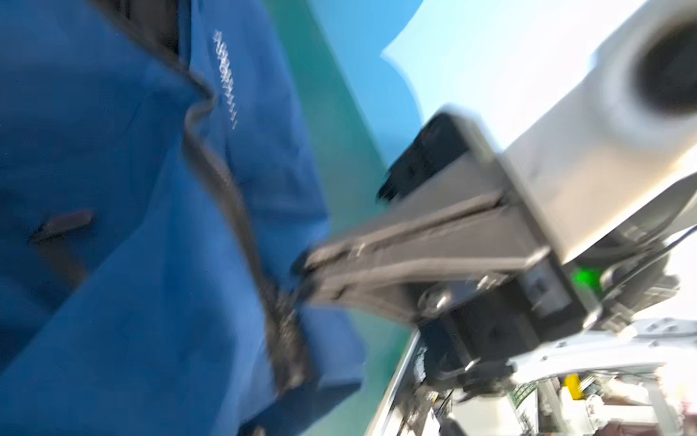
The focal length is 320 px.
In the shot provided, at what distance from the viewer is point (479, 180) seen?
0.403 feet

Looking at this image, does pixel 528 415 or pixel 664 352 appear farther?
pixel 528 415

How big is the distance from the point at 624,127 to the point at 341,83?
0.62m

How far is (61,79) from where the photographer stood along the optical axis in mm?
226

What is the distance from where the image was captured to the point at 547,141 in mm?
120

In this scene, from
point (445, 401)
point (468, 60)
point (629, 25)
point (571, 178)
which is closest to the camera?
point (629, 25)

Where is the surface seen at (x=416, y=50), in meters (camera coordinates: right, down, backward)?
(0.133, -0.300, -0.651)

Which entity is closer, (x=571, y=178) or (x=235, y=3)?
(x=571, y=178)

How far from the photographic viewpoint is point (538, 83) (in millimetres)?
585

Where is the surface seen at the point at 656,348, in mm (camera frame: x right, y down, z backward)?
(339, 133, -337)

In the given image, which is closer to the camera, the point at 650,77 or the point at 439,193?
the point at 650,77

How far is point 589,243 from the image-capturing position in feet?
0.38

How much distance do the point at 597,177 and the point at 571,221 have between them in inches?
0.64

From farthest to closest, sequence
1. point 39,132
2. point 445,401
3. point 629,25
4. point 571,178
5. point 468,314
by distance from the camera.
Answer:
point 445,401
point 39,132
point 468,314
point 571,178
point 629,25

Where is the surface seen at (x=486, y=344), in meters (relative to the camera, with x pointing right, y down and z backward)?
(0.061, 0.053, -0.137)

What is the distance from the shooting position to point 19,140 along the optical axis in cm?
20.7

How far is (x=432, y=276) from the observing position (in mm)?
106

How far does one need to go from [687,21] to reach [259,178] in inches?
12.73

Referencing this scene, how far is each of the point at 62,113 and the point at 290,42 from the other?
0.40m

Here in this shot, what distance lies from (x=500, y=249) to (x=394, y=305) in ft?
0.14

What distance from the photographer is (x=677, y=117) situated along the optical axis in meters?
0.08

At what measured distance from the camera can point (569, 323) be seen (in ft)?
0.39

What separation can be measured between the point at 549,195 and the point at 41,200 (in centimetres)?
28.3
